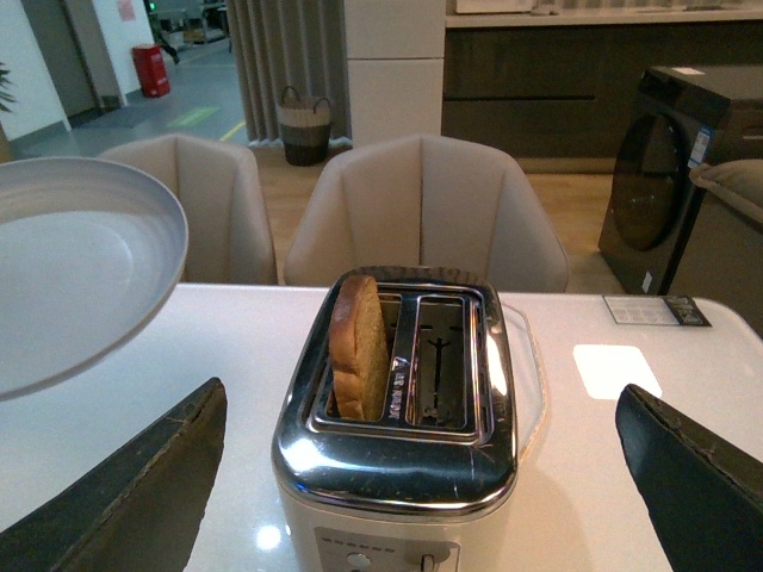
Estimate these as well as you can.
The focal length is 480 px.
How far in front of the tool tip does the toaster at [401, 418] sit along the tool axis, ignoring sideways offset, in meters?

Approximately 0.149 m.

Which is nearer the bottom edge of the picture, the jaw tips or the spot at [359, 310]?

The jaw tips.

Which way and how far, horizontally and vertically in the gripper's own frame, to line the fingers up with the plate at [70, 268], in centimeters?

21.8 cm left, then 7.5 cm down.

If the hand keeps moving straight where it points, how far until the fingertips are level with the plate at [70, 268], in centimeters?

Approximately 20.5 cm.

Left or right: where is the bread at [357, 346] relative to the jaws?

Left.

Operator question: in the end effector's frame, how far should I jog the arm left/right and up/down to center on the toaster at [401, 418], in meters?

0.004 m right, then 0.155 m down.

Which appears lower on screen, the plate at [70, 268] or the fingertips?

The fingertips.

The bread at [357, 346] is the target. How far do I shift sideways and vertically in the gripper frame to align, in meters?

0.026 m left, then 0.129 m down.

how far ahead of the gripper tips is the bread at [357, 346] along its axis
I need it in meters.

Approximately 0.192 m.

